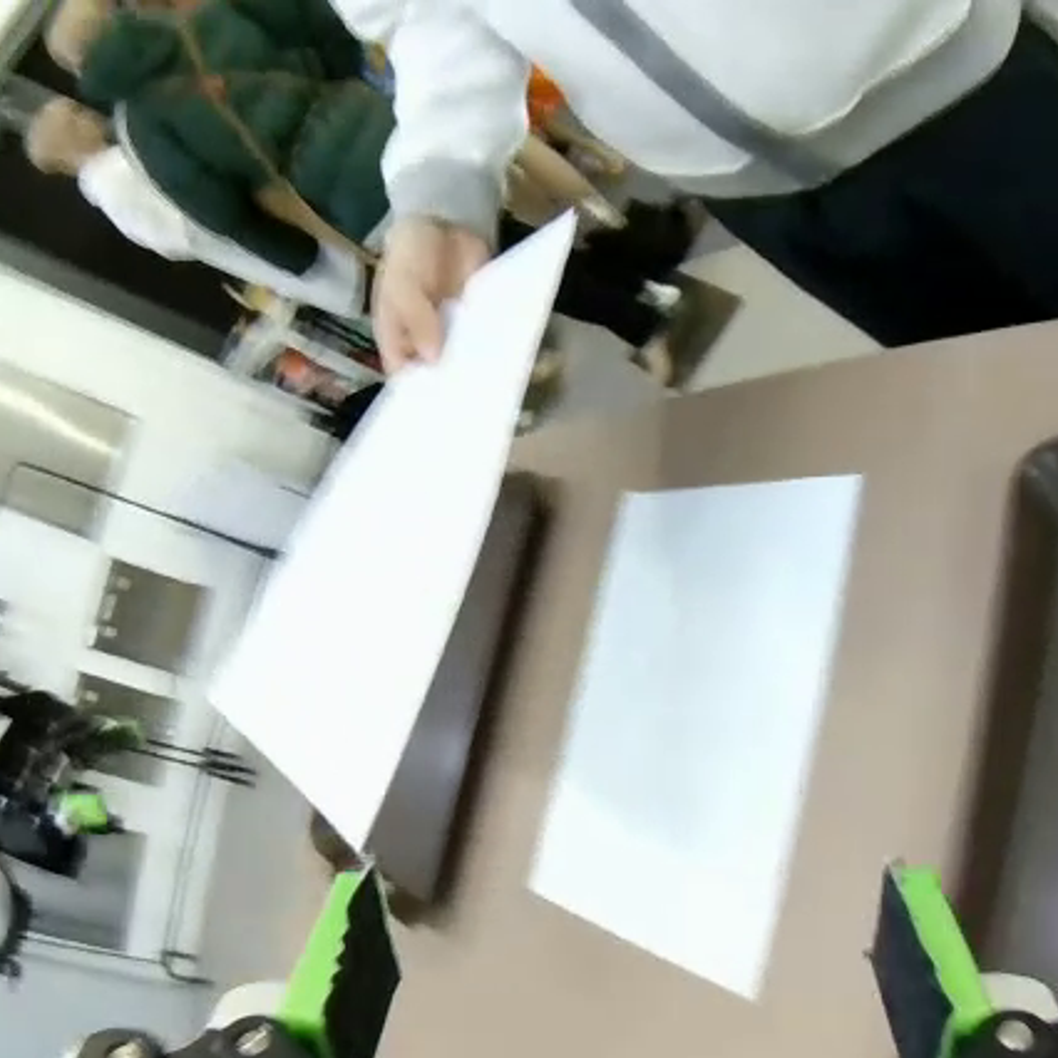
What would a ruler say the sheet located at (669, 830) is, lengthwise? I'd say 29.5 cm.
